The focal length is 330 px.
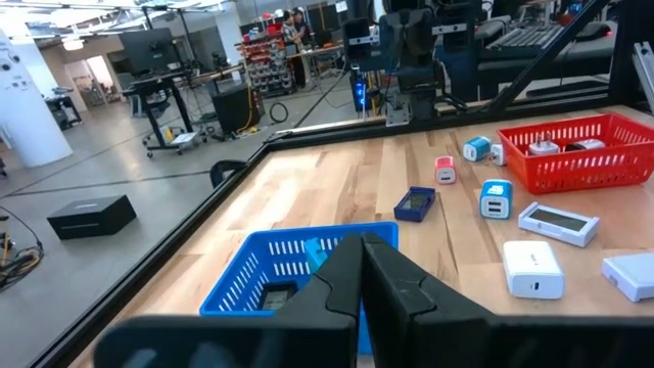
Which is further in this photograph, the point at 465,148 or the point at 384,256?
the point at 465,148

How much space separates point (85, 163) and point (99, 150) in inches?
15.08

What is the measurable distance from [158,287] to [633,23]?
0.841 m

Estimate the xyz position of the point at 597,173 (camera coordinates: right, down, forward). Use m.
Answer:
(0.313, -0.016, 0.383)

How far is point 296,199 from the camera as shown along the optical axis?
532 millimetres

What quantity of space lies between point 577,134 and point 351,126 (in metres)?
0.451

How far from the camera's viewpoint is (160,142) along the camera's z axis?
13.299 feet

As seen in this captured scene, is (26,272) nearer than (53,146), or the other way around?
(26,272)

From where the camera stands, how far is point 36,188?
3.898 m

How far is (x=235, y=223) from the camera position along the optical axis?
50.1 cm

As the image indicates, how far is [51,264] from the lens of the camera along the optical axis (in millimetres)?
2243

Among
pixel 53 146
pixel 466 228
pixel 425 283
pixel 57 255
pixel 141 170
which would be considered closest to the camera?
pixel 425 283

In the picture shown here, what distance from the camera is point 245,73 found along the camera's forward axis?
15.486ft

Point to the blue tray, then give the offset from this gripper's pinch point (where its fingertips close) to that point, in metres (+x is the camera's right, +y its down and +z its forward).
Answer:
(255, 282), offset (-0.084, 0.076, 0.219)

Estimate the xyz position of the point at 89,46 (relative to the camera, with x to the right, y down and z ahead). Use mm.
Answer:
(-3418, -1997, 4647)

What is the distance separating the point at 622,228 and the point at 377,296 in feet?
1.219

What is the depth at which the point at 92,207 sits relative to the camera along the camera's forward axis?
256.9 centimetres

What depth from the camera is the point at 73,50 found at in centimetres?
461.2
